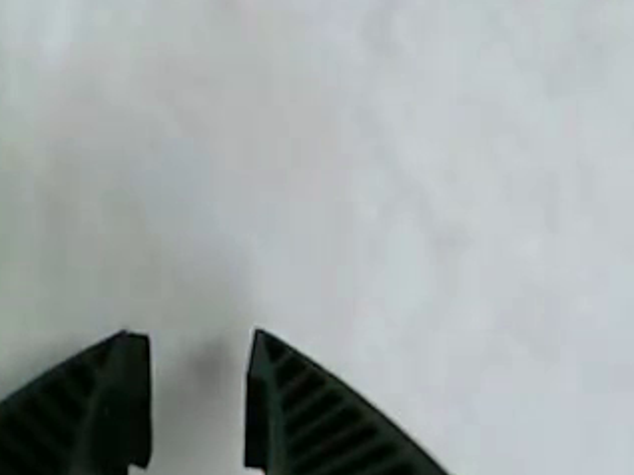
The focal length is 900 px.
From this vantage point, how far off is the point at (46, 256)? I need it in cm. No need to be exact. 13 centimeters
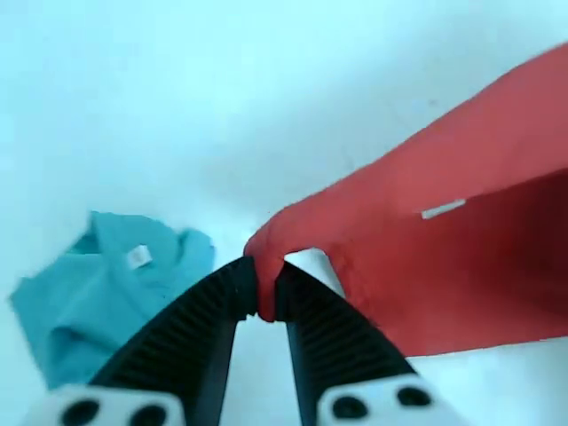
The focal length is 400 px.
From this vantage point, how far off is the point at (367, 60)? I need it in cm. No need to be exact. 30 centimeters
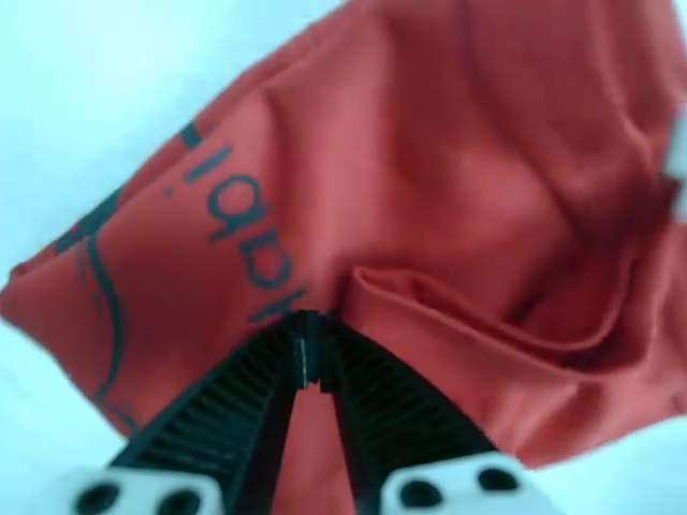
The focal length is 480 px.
From this vantage point, how far off is the point at (505, 322)? I need it in cm. No need to be exact. 14 centimeters
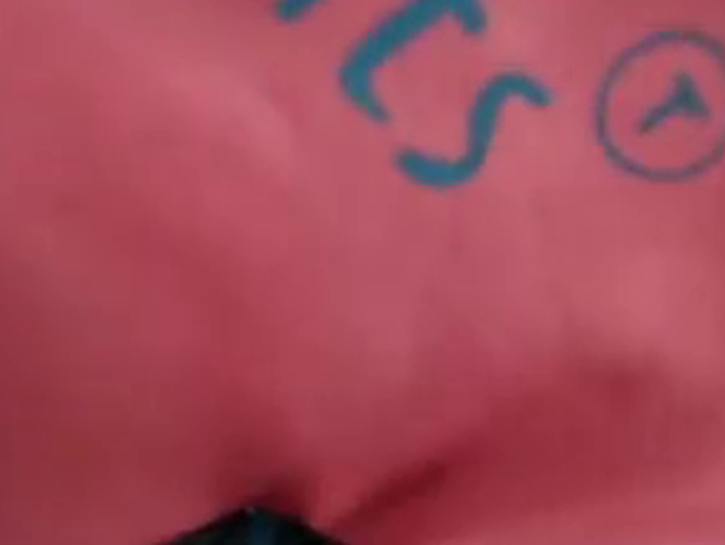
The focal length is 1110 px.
From this vantage point, how far off is the point at (228, 533)? I need it in cm. No need to be exact. 12 centimeters
